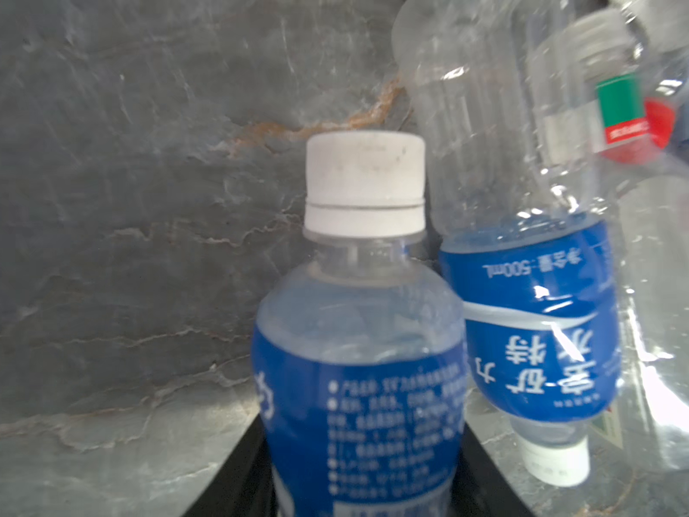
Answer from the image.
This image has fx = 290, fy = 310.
<question>Less than 200 mm from the camera: is that where the point at (537, 403) is? (Y/N)</question>
<answer>Y</answer>
<question>Seen from the camera, which is farther off, the point at (96, 210) or the point at (373, 84)?</question>
<answer>the point at (373, 84)</answer>
<question>how far is the point at (373, 84) from the point at (96, 210) in real life
In millimetres, please. No need to be exact.</question>
<answer>about 131 mm</answer>
<question>The point at (140, 227) is how far from the camera? In millimetres, please. No need to be exact.</question>
<answer>about 120 mm</answer>
<question>How far does the camera sit from the point at (654, 244)? In millimetres, please. No need to be exact.</question>
<answer>about 124 mm</answer>
<question>the depth at the point at (221, 269)? In millimetres, please. No need to be exact.</question>
<answer>about 129 mm</answer>
